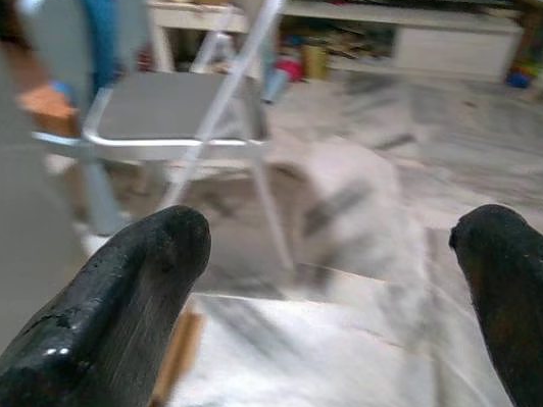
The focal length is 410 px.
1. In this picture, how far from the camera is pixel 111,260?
71 millimetres
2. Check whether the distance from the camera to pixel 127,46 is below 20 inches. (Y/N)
N
